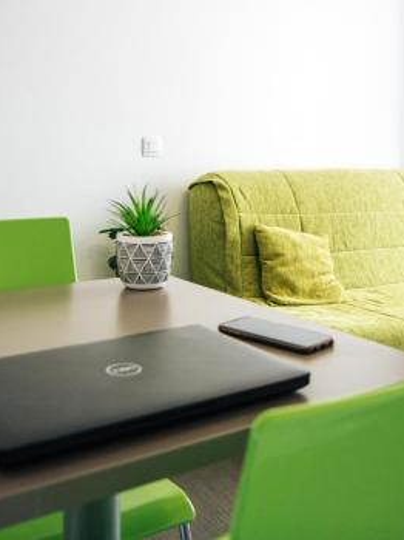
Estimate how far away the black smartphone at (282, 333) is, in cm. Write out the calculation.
Edge pixels: (220, 323), (331, 346)
Actual size across the line of sight ≈ 17.7 cm
Size in pixels = √((331 - 220)² + (346 - 323)²) = 113 px
Focal length ≈ 700 px
Distance = focal length × actual size / size in pixels = 700 × 17.7 / 113 = 109.6 cm
